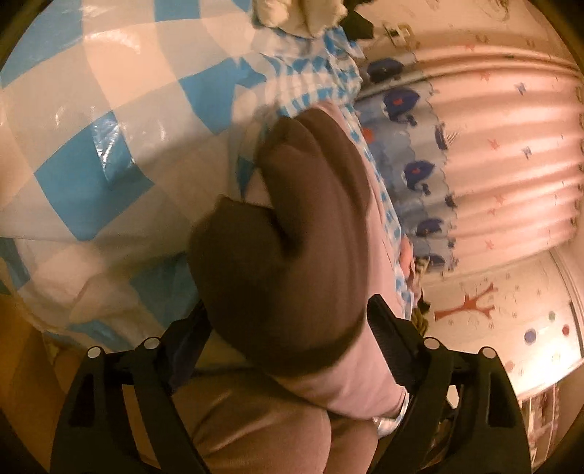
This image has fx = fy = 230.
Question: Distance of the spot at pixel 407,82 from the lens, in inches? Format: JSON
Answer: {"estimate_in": 32.8}

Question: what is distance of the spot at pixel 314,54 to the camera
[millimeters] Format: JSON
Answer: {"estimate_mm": 439}

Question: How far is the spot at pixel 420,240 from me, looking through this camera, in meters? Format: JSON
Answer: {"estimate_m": 1.555}

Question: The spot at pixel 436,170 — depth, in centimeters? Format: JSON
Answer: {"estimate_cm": 113.8}

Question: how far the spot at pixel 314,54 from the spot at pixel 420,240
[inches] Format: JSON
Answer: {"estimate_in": 61.1}

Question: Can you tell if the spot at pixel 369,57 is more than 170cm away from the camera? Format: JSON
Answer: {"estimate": false}

